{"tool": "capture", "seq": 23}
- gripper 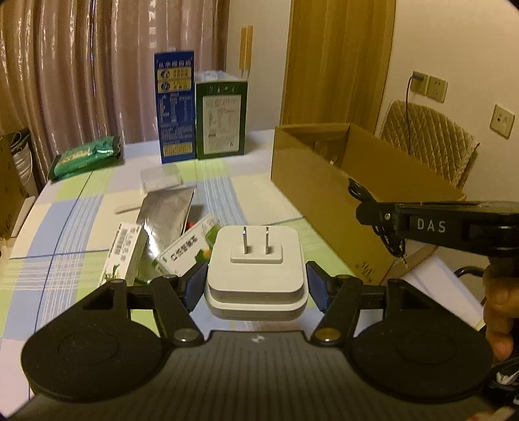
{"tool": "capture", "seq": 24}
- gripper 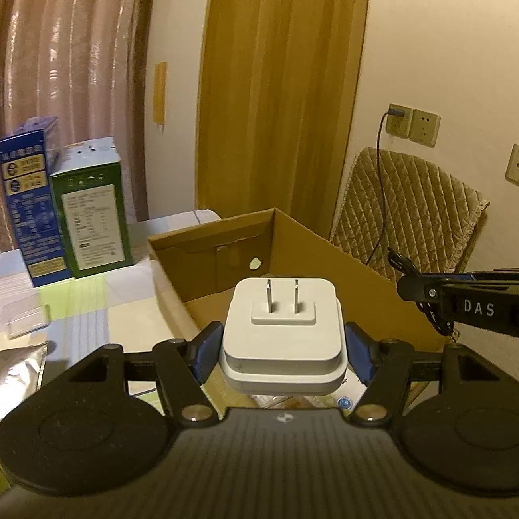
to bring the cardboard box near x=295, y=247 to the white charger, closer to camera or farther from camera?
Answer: Closer.
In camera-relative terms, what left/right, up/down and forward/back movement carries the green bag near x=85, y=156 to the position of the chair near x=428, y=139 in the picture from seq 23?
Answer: 42.2 in to the right; 4.3 in up; 7.4 in forward.
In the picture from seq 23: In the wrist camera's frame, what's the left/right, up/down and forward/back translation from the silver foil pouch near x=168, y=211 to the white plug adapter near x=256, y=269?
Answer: 5.4 in to the right; 1.1 in down; 8.8 in back.
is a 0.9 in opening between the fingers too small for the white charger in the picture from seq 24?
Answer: Yep.
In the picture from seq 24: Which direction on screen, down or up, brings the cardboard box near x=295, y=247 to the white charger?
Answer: Down.
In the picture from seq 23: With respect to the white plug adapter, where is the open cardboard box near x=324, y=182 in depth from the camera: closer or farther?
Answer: Farther.
